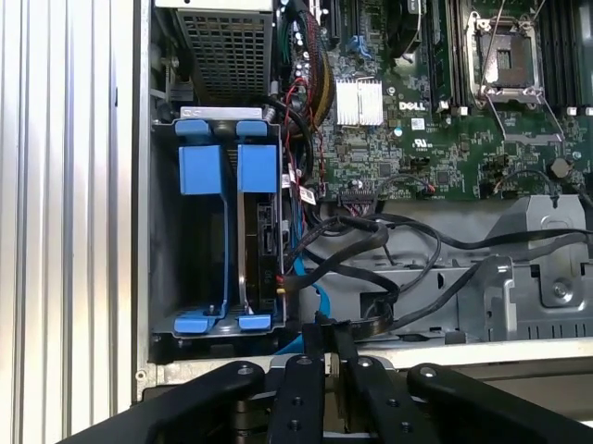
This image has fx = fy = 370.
- If you stretched a string from the surface at x=296, y=58 straight to the surface at x=142, y=50, how long would it be? Answer in centimetres.
- I get 18.9 cm.
- If I drew a straight line from the surface at x=31, y=390 to the surface at x=258, y=50, how long would it be? Answer in centimetres.
- Estimated: 33.4 cm.
- So how far away from us is the surface at x=31, y=390 in this picture? Answer in centimetres.
- Maybe 31.1 cm.
- What is the distance between the surface at x=74, y=184 and the surface at x=513, y=16, measured point to point? Answer in centimetres.
- 46.8 cm
- What's the range from the camera to the surface at x=142, y=50? Answer in centimetres.
- 18.6 cm, roughly.
- What distance is the surface at x=513, y=16 from the camera at? Answer in centimetres.
- Estimated at 37.7 cm.
- For this image, determine the depth of the surface at x=296, y=58. Answer in centimetres.
- Its depth is about 34.3 cm.
- From where this photo was taken, how far away is the surface at x=258, y=50? Answer in centimetres.
- Roughly 23.3 cm from the viewpoint.
